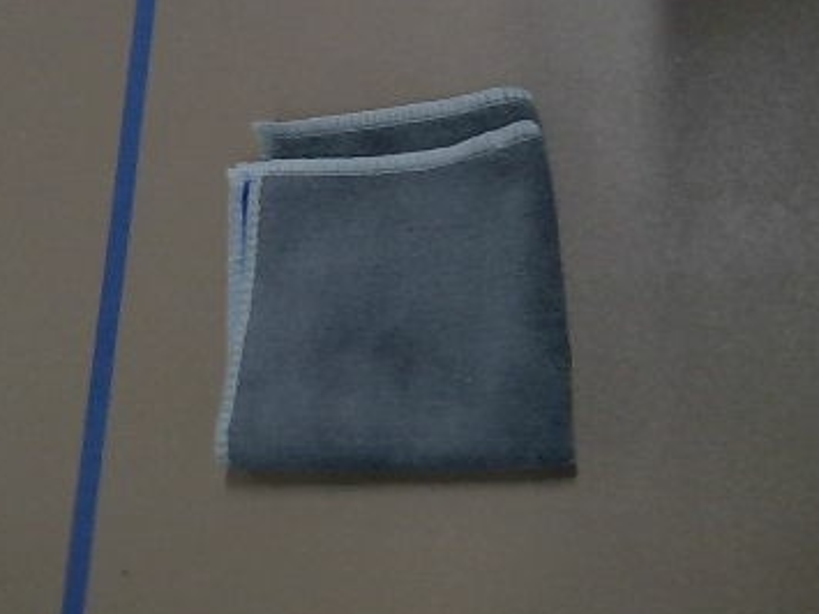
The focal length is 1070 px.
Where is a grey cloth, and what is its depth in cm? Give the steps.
Position in the image: (395, 280)
Edges: (387, 112), (396, 472)
Size in pixels = √((396 − 387)² + (472 − 112)²) = 360 px
Real size ≈ 13.5 cm
Depth = focal length × real size / size in pixels = 1070 × 13.5 / 360 = 40.1 cm
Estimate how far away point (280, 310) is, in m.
0.387
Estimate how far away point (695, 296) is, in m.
0.346
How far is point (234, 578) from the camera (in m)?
0.377
